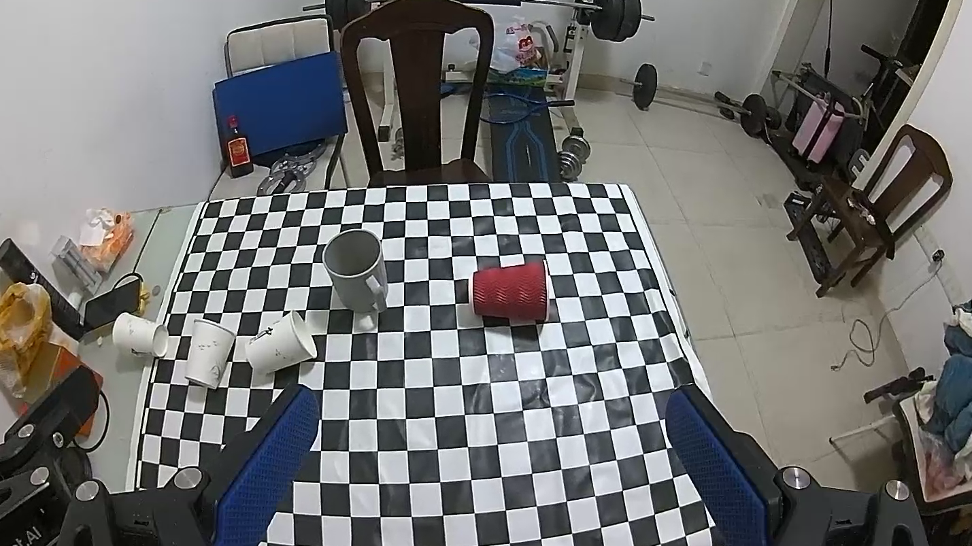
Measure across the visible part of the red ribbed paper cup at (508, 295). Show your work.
Actual size ≈ 10.7 cm
Opposite edges: (470, 300), (549, 290)
Apparent size = √((549 − 470)² + (300 − 290)²) = 80 px
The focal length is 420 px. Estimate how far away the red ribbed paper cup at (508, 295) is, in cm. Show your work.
Depth = focal length × actual size / apparent size = 420 × 10.7 / 80 = 56.2 cm
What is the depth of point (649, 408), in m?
0.537
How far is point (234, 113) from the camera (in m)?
1.109
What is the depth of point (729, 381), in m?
1.309
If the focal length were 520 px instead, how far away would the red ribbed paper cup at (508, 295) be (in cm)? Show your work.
Depth = focal length × actual size / apparent size = 520 × 10.7 / 80 = 69.5 cm
